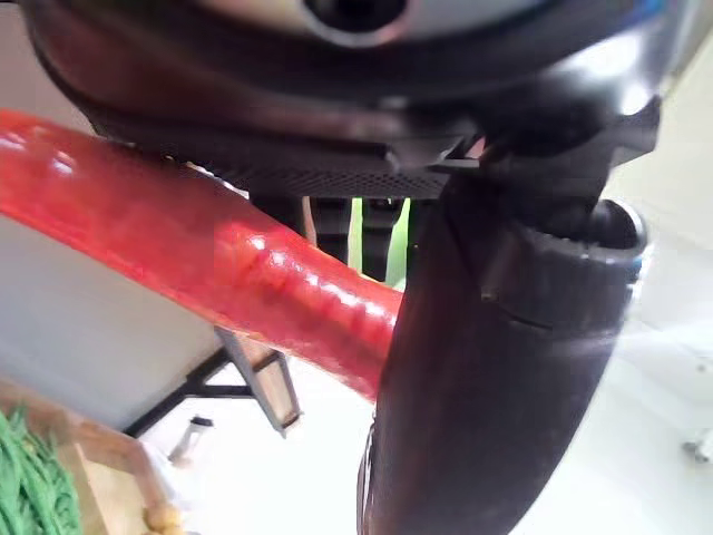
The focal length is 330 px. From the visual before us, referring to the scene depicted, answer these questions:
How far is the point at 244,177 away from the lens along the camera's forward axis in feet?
0.23

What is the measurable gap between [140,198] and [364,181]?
48 millimetres

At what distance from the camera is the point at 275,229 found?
0.268ft

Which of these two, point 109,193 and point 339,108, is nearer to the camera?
point 339,108

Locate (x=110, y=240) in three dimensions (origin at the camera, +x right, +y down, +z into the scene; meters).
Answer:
(-0.056, -0.010, 0.071)

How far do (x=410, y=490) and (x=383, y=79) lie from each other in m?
0.07

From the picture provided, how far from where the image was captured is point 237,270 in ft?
0.24

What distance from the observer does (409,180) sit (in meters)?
0.06

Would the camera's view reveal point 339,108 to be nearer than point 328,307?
Yes

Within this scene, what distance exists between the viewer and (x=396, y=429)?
0.06 metres

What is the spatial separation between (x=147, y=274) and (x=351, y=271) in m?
0.05

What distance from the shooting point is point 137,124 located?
0.05 m

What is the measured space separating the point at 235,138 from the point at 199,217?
29 mm

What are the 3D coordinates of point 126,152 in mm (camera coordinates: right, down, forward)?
(-53, -29, 73)

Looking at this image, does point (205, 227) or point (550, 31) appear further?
point (205, 227)

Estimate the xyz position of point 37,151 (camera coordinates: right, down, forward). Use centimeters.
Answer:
(-7.1, -2.9, 7.0)

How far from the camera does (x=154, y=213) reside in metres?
0.07

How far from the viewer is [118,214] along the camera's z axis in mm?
71

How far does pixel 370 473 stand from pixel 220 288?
0.170ft

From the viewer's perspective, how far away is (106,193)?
7.0cm
